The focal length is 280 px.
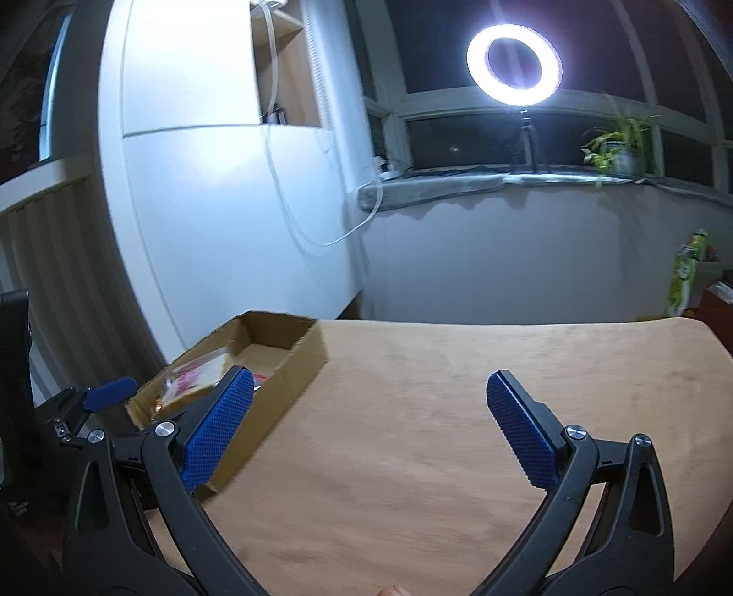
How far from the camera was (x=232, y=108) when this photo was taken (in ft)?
1.324

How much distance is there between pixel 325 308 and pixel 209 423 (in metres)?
0.666

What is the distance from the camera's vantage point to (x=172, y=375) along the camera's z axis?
0.285 m

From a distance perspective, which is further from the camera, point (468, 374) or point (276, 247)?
point (276, 247)

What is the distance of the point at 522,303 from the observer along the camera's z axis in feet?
2.454

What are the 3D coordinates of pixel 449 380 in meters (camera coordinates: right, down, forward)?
(0.097, 0.107, 0.312)

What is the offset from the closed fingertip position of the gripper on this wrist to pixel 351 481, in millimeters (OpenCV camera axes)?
(-15, 134, 81)

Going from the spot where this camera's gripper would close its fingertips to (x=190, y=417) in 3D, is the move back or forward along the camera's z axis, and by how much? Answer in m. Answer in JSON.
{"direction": "back", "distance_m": 0.059}

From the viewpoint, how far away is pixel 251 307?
491 millimetres

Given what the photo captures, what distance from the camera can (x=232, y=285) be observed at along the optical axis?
0.446 m

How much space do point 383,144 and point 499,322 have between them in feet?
3.507

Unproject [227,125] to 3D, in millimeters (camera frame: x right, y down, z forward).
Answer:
(-251, -296, 402)

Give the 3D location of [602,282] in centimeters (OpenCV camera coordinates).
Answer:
(70.1, -2.1, 62.4)

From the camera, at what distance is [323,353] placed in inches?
14.88

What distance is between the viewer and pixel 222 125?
390mm

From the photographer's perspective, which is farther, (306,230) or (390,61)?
(390,61)

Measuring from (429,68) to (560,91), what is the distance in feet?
2.335

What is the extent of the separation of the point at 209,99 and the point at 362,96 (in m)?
0.772

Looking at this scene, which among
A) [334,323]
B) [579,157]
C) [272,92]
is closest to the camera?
[334,323]

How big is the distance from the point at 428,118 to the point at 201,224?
4.397 ft

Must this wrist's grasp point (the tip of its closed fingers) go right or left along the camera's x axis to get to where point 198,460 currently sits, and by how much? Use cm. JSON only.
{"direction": "left", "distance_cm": 5.1}

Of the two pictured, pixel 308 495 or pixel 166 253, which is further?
pixel 166 253

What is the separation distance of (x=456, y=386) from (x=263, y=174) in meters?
0.501

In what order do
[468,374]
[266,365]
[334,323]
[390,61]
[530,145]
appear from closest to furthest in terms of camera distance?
[468,374]
[266,365]
[334,323]
[530,145]
[390,61]

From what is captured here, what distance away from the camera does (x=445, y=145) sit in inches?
52.08

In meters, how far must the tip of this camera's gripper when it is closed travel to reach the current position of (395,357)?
0.252

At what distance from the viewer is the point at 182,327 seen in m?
0.347
